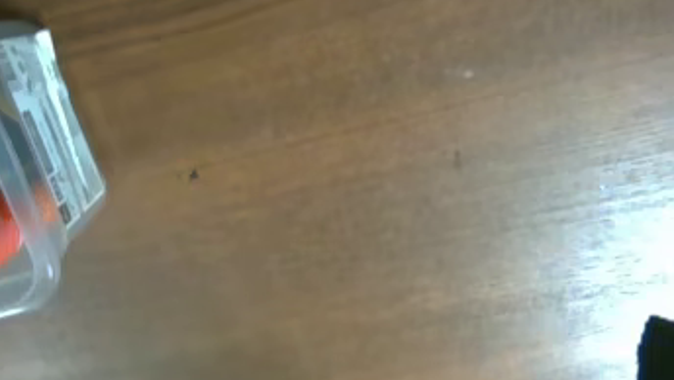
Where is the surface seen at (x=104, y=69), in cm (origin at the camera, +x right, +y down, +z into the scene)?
(-12.5, -6.4, 32.7)

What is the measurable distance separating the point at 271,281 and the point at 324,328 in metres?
0.041

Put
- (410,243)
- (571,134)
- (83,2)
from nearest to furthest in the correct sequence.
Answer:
1. (83,2)
2. (571,134)
3. (410,243)

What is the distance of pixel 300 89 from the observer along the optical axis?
0.329 m

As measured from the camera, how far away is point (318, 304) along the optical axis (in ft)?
1.216

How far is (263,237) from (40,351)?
162mm

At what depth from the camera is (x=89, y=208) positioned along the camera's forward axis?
0.324m

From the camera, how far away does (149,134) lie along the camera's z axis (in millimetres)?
338

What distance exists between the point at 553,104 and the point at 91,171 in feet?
0.797

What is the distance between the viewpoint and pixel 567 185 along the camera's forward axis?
0.345m

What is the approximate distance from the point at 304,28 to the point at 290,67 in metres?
0.021

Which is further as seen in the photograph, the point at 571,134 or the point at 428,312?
the point at 428,312

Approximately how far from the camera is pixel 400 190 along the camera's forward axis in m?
0.347

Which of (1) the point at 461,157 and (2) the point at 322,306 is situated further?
(2) the point at 322,306

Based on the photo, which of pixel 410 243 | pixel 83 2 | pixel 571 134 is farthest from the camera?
pixel 410 243

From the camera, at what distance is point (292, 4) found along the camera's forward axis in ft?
1.033

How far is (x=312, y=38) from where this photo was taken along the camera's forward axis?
32.0cm

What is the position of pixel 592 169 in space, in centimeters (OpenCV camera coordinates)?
(13.1, -1.2, 34.1)

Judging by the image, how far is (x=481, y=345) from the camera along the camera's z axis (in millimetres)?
376

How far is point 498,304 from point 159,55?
230 millimetres

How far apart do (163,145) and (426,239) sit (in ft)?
0.499

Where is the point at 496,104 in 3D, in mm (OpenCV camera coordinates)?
(81, -44, 331)
